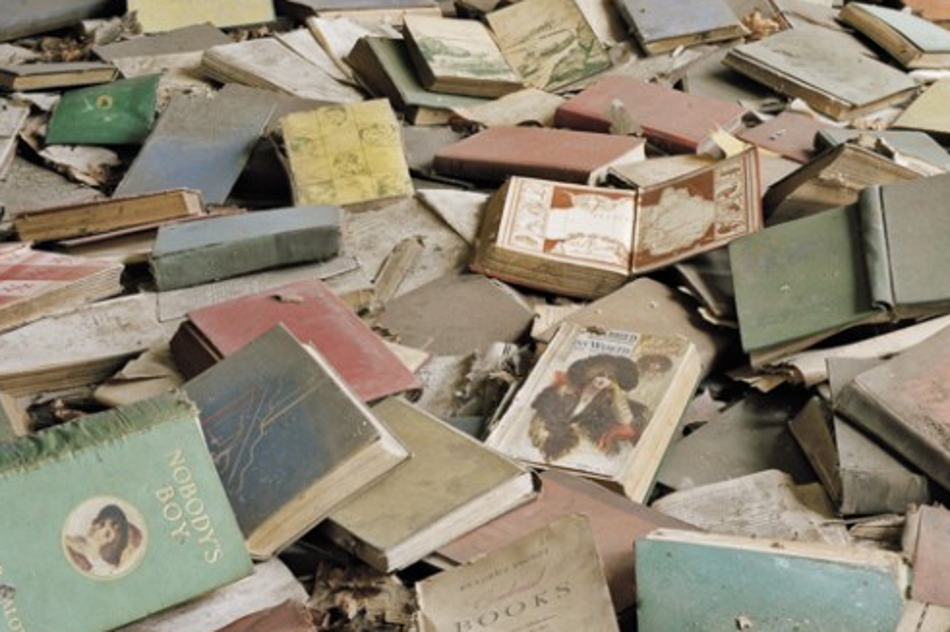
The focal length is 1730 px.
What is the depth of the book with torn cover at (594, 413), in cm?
241.4
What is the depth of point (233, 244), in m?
2.81
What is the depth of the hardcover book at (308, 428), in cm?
214.8
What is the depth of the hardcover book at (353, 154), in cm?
316.8
